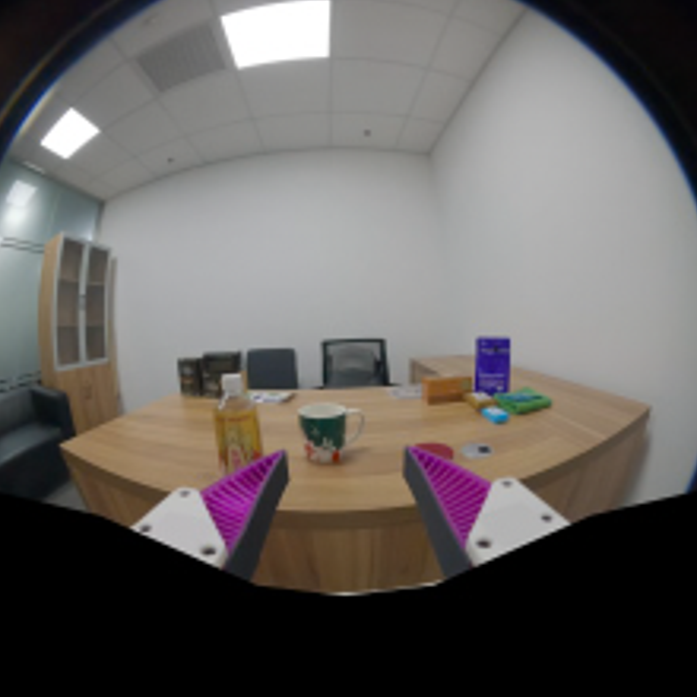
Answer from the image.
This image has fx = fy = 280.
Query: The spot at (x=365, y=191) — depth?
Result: 2.029 m
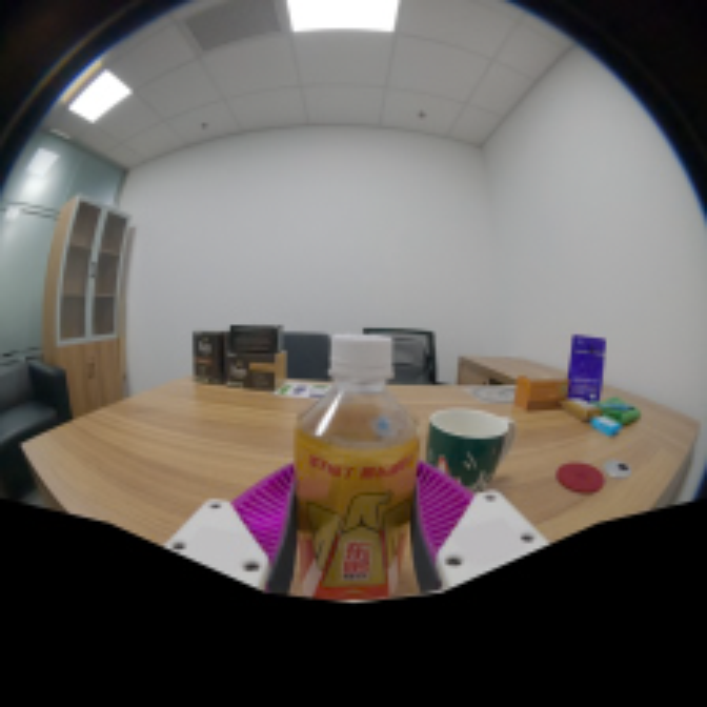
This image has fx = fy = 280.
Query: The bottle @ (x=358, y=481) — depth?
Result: 0.095 m
